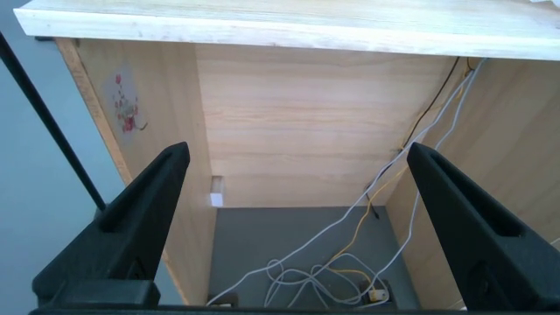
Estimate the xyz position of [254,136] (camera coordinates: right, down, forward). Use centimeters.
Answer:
(-8.6, -9.3, 95.8)

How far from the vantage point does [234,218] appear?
1.20 metres

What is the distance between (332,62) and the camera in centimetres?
79.8

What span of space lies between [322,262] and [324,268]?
2.4 centimetres

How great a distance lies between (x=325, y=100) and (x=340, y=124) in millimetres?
114

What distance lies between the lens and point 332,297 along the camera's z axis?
104.2cm

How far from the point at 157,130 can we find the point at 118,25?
257 millimetres

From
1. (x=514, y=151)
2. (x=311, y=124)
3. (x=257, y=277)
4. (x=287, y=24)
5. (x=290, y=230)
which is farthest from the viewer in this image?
(x=290, y=230)

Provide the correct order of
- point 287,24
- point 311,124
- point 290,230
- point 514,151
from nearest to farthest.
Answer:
point 287,24, point 514,151, point 311,124, point 290,230

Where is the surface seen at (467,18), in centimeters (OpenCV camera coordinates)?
(16.8, -13.1, 26.4)

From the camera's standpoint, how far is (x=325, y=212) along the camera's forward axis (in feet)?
4.09

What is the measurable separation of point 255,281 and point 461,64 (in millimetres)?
944

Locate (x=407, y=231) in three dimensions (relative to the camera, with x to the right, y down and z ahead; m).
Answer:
(0.487, 0.257, 1.134)

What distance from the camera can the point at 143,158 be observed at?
1.296 feet

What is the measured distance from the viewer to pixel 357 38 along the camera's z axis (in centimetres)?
21.6

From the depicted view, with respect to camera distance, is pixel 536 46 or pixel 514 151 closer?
pixel 536 46

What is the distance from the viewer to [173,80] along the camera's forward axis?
0.54 meters

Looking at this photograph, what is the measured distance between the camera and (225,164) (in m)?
1.04

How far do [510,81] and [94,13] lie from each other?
860 mm

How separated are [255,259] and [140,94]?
33.43 inches

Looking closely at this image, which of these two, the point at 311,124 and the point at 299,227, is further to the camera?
the point at 299,227

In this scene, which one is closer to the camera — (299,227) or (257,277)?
(257,277)

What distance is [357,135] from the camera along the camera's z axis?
994 mm
